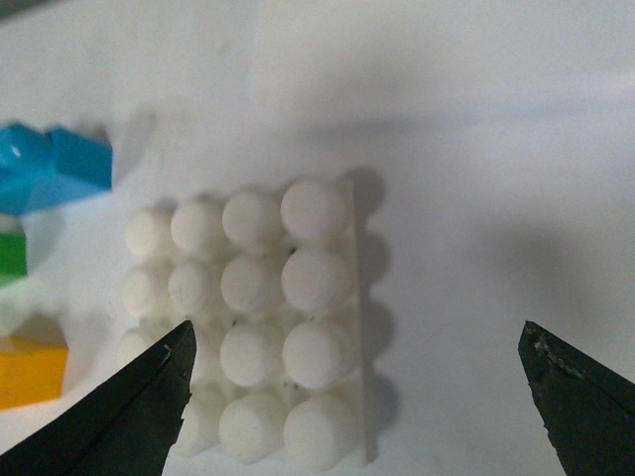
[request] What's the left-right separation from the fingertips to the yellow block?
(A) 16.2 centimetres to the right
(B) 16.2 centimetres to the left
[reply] B
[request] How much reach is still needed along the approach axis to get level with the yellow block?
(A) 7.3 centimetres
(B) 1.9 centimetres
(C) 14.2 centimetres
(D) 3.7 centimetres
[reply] A
